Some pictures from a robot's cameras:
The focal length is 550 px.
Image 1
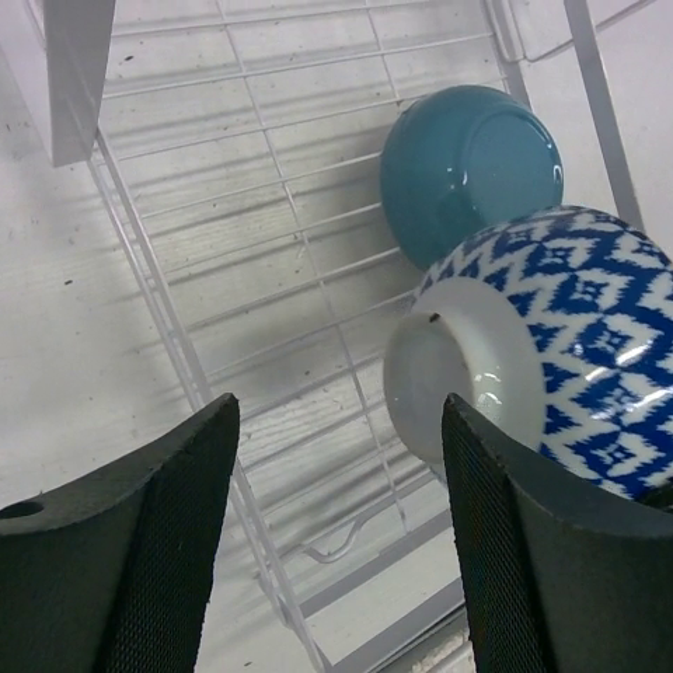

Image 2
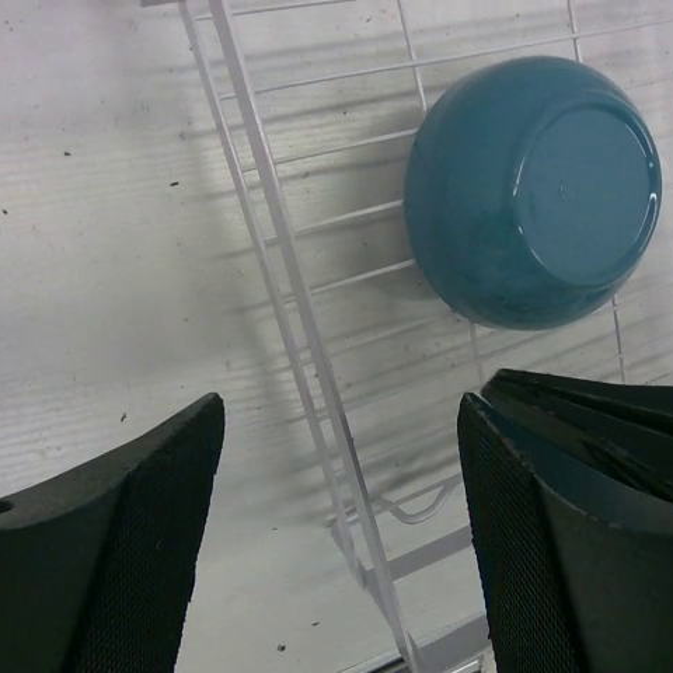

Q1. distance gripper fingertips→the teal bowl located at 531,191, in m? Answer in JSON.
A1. {"answer_m": 0.116}

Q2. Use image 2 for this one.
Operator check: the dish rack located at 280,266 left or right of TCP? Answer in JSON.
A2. {"answer": "left"}

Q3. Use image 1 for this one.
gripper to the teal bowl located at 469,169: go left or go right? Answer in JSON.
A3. {"answer": "right"}

